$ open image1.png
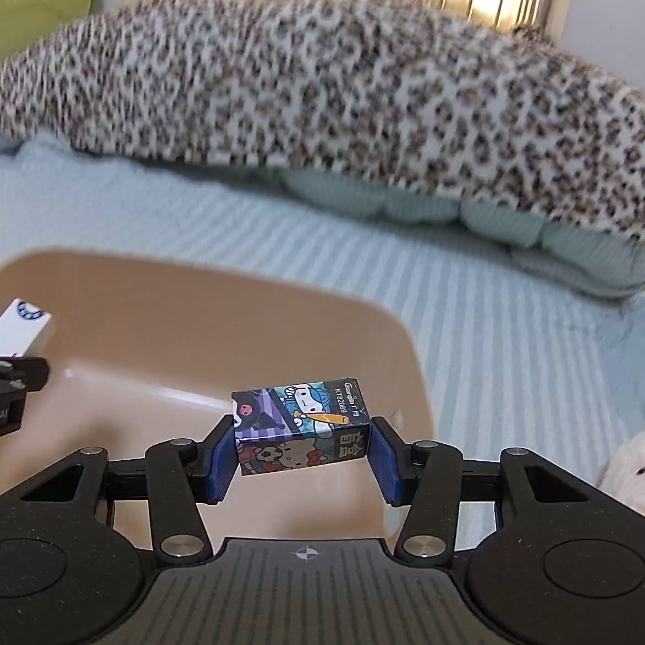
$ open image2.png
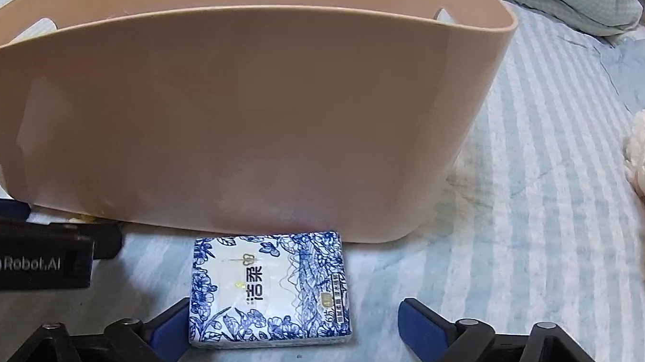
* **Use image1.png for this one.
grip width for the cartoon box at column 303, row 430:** 1.1 in.
